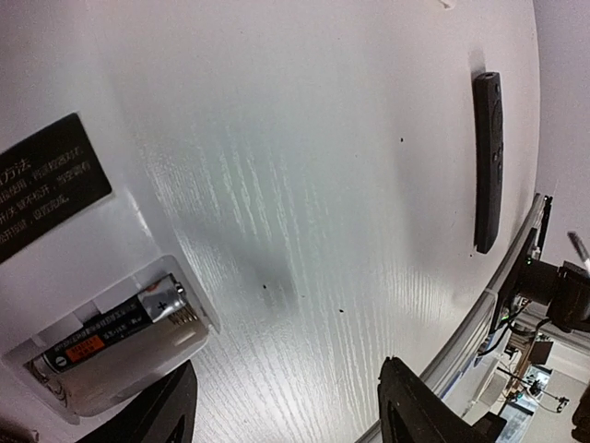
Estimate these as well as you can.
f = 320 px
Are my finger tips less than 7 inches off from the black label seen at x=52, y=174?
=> yes
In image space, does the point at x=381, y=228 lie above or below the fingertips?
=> above
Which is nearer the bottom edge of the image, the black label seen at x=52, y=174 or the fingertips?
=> the fingertips
